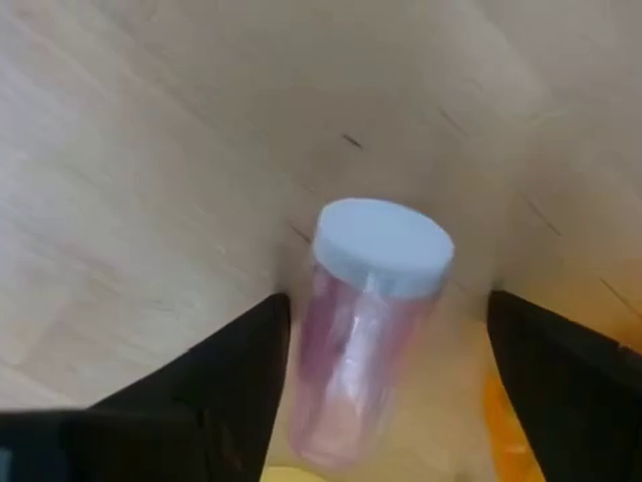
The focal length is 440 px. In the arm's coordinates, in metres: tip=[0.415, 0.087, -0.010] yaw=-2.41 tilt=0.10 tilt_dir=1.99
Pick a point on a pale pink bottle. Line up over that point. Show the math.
Pale pink bottle: pixel (361, 340)
Where the gripper would land: (395, 316)
Offset right in the picture ≈ -0.009 m
Offset up in the picture ≈ -0.001 m
Picture right, in the arm's axes = (cos(yaw), sin(yaw)) = (cos(-2.41), sin(-2.41)) = (-0.744, -0.668)
Picture up, in the arm's axes = (-sin(yaw), cos(yaw)) = (0.668, -0.744)
Move = offset right × picture right + offset up × picture up = -0.009 × (-0.744, -0.668) + (-0.001) × (0.668, -0.744) = (0.006, 0.007) m
New position = tip + move = (0.415, 0.087) + (0.006, 0.007) = (0.421, 0.094) m
Distance to move = √(0.006² + 0.007²) = 0.009 m
Lined up already (within 0.02 m)? 0.009 < 0.02, so yes
